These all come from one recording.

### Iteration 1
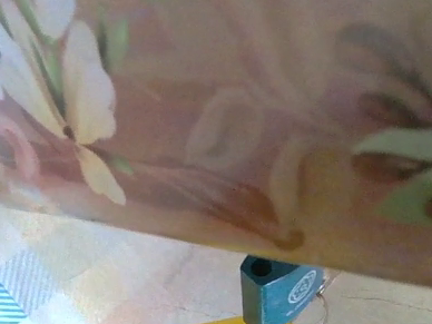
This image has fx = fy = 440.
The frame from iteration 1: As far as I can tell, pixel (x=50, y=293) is 47.0 cm from the camera.
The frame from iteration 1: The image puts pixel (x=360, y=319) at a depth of 17.2 cm.

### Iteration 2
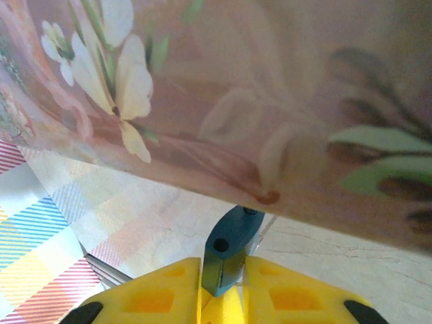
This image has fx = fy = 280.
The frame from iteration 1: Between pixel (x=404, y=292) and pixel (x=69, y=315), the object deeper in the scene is pixel (x=69, y=315).
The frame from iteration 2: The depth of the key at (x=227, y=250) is 8.3 cm.
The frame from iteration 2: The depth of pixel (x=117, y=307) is 6.2 cm.
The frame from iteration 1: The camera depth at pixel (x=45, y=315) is 54.3 cm.
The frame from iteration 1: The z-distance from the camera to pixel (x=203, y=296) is 25.2 cm.
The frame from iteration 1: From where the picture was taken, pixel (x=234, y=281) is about 22.1 cm away.
